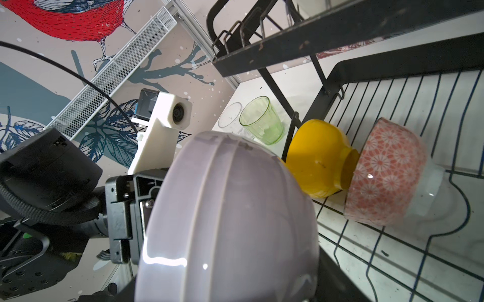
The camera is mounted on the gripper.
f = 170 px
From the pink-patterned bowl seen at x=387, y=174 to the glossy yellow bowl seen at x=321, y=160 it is 7 cm.
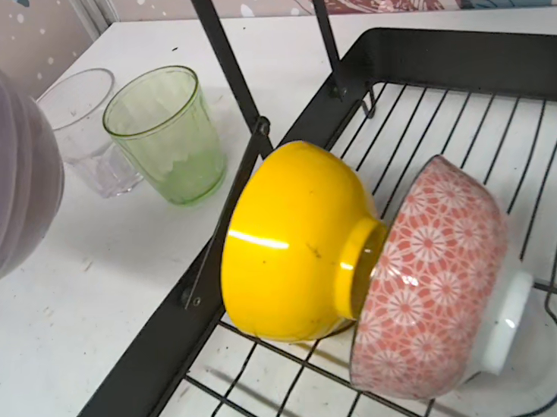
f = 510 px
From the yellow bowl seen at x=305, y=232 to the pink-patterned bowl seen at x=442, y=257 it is 7 cm.
